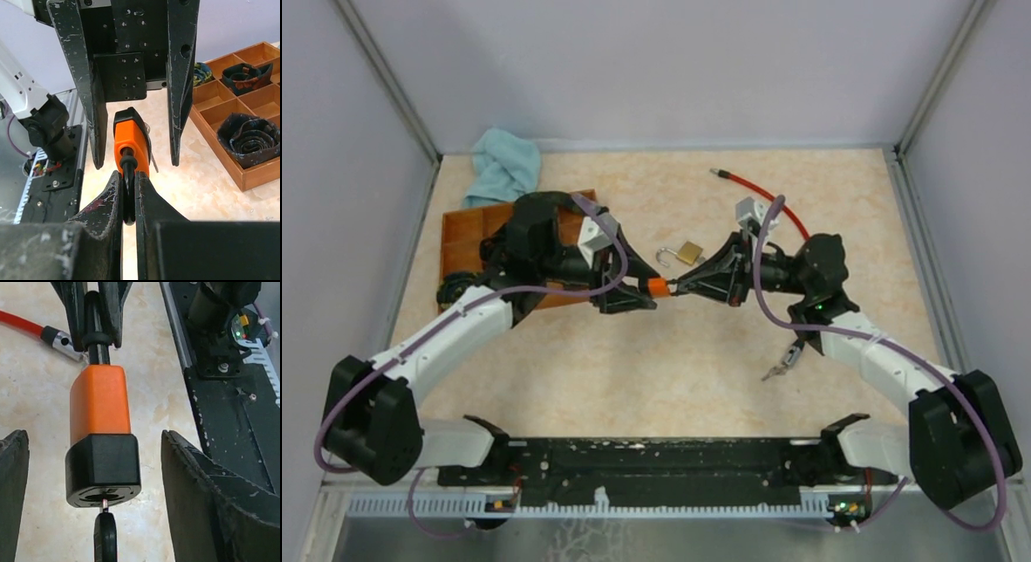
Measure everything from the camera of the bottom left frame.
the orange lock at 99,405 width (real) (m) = 0.020
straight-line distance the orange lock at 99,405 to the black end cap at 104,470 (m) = 0.021
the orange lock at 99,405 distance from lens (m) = 0.118
